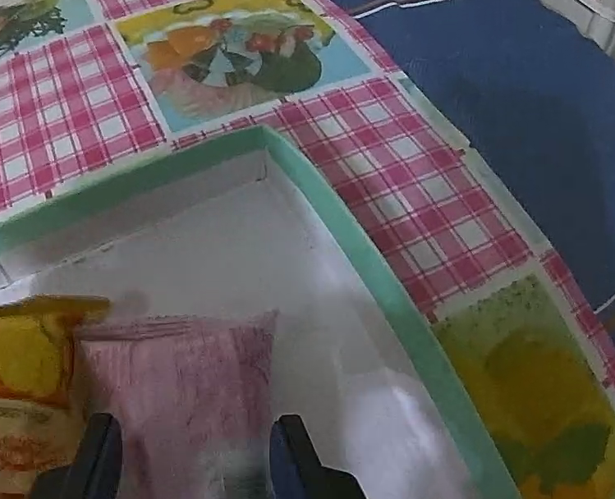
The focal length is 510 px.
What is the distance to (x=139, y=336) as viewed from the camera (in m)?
0.145

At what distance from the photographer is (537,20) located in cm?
32.8

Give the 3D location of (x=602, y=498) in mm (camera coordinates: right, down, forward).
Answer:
(121, 89, 154)

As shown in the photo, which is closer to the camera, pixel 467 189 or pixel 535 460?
pixel 535 460

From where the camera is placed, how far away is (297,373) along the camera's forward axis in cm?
17.3

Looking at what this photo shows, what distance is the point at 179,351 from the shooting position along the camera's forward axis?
0.140m

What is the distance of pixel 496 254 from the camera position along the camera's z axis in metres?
0.210

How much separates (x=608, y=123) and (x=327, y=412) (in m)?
0.250

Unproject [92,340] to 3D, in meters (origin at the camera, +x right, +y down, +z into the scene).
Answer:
(-0.067, 0.028, 0.146)

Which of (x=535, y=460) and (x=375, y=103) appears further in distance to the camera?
(x=375, y=103)

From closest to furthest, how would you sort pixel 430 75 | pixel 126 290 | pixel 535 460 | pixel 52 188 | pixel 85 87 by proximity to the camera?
pixel 535 460 → pixel 126 290 → pixel 52 188 → pixel 85 87 → pixel 430 75

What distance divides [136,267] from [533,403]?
165mm

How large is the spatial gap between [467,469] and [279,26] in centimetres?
25.2

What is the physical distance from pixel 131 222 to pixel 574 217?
20.6 cm

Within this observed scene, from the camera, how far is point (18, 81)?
252mm

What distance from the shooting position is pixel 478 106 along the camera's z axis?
0.261 m

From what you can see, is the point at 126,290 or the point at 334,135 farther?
the point at 334,135

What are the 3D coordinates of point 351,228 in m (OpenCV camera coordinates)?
(0.016, -0.007, 0.179)

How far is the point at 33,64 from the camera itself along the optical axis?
26.1 cm

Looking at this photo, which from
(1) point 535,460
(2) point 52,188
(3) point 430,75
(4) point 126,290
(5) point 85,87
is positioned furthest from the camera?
(3) point 430,75

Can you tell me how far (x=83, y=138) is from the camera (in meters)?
0.230

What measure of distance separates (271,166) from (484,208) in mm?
98

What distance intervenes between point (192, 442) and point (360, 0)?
29.6cm
